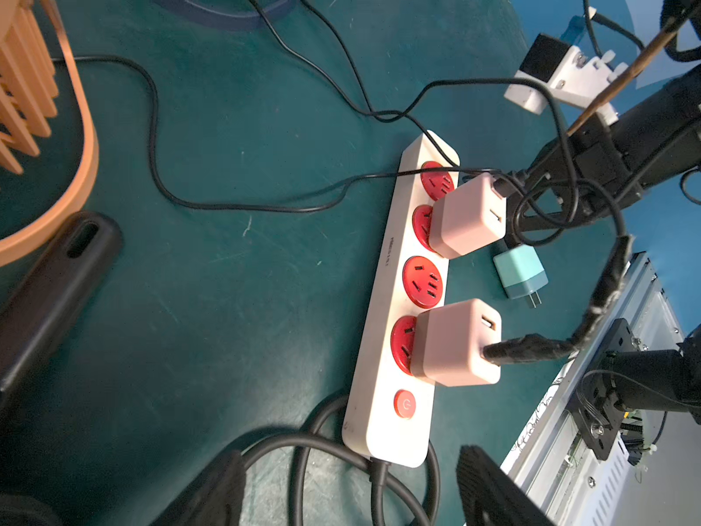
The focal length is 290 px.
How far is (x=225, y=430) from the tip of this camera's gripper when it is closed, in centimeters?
9.6

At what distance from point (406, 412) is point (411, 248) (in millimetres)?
101

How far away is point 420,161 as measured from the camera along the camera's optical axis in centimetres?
24.3

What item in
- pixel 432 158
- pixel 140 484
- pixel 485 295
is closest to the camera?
pixel 140 484

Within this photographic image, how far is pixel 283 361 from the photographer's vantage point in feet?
0.582

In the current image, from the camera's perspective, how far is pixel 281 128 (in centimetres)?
21.8

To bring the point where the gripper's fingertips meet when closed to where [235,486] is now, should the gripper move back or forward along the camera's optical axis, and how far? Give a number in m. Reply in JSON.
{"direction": "back", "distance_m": 0.018}

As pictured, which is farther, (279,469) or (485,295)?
(485,295)

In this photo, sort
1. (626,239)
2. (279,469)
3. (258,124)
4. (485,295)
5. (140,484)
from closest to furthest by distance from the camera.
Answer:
(626,239), (140,484), (279,469), (258,124), (485,295)

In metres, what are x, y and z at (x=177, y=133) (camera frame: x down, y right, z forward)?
(-0.073, -0.104, 0.182)

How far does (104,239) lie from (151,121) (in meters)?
0.074

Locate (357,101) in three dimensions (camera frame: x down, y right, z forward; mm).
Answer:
(-130, 6, 262)

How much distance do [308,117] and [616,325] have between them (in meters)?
0.456

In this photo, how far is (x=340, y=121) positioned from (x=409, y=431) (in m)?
0.220

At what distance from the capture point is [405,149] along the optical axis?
27.2 cm

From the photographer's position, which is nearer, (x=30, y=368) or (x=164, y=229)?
(x=30, y=368)

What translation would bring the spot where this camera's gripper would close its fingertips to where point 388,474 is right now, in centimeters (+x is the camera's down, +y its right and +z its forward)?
(7.2, 2.4, 9.1)

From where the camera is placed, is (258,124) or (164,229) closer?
(164,229)

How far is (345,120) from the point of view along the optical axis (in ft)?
0.821

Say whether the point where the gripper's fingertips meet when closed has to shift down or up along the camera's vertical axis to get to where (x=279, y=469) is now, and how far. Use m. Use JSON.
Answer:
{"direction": "down", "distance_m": 0.054}

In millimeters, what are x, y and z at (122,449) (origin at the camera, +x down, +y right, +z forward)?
(81, -106, 133)

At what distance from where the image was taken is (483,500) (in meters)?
0.074

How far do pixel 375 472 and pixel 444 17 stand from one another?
45.0cm

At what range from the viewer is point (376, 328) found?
0.631 ft

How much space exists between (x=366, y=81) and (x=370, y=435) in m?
0.267

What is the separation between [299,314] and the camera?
189 mm

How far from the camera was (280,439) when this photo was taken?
0.159 meters
